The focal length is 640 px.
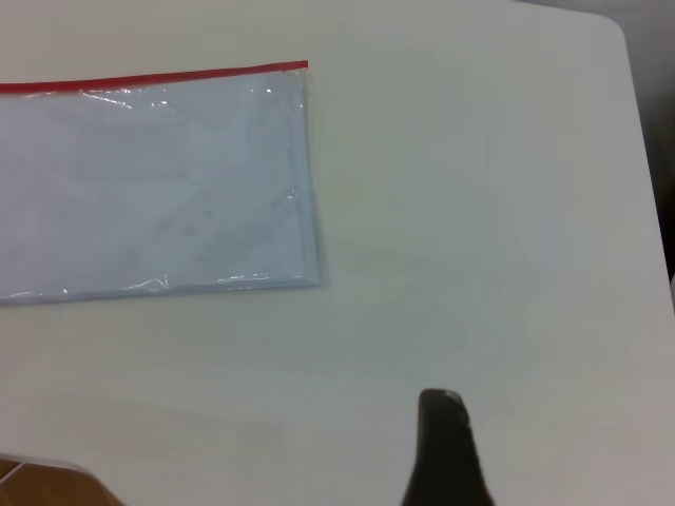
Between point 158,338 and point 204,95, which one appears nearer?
point 158,338

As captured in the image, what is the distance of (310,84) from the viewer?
2.062ft

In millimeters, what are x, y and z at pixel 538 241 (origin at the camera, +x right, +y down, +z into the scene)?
(178, -14, 554)

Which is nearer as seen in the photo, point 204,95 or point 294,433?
point 294,433

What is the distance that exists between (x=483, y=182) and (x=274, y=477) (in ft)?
1.030

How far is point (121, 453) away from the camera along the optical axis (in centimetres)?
44.5

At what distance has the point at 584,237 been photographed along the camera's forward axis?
56.0 centimetres

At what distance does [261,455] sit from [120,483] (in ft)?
0.310

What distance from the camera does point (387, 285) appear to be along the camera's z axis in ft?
1.718

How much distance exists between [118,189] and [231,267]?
0.409ft

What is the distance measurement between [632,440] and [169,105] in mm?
480

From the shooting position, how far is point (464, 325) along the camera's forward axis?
510 mm

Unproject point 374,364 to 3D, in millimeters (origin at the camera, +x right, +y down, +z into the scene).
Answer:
(33, 81, 489)

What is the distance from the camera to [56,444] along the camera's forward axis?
0.445m

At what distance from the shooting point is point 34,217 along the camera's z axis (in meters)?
0.534

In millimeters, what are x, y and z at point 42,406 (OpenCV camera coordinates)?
(-204, 105, 458)

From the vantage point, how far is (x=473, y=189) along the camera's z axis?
578 mm

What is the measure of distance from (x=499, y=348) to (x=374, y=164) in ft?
0.651

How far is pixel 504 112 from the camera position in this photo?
2.057 feet

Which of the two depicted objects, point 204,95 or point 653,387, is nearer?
point 653,387

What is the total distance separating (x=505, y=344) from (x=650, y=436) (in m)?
0.120
